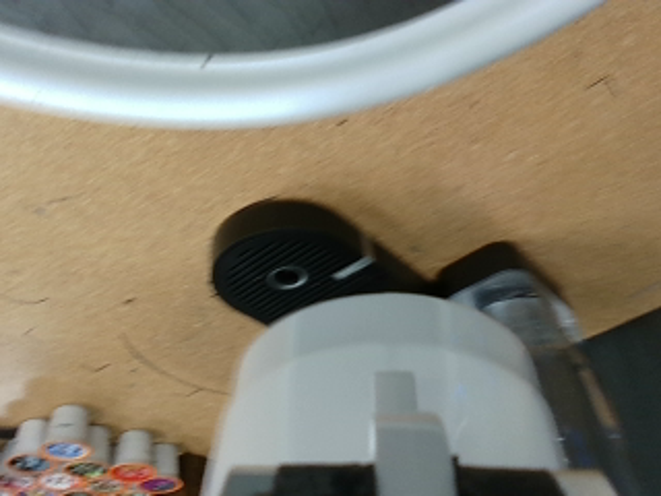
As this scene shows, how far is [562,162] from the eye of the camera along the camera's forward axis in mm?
463

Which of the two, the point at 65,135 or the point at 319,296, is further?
the point at 319,296

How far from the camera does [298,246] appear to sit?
460 mm

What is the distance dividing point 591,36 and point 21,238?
414mm

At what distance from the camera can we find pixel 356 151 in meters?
0.435

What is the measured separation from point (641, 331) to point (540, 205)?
231 mm

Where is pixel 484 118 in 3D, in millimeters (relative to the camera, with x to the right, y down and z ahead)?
(96, -86, 424)

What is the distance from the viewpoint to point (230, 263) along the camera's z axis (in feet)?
1.528

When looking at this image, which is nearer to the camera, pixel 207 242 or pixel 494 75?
pixel 494 75

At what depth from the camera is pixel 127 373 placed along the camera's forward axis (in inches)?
24.77

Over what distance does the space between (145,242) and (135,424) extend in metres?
0.318

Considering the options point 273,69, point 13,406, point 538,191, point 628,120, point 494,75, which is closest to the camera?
point 273,69

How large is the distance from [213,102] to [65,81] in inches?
1.46

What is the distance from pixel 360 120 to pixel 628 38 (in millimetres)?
171

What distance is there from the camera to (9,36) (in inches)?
6.23

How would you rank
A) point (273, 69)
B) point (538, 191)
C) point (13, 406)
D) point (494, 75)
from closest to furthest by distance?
point (273, 69) < point (494, 75) < point (538, 191) < point (13, 406)

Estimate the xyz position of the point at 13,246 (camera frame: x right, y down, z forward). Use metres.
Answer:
(-0.245, 0.000, 0.475)

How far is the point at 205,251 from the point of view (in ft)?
1.637

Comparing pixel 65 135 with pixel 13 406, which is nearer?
pixel 65 135

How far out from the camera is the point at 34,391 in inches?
25.20

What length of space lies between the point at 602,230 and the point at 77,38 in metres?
0.466

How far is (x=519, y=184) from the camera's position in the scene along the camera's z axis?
0.476m

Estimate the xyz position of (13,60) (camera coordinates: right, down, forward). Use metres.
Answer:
(-0.081, -0.046, 0.158)
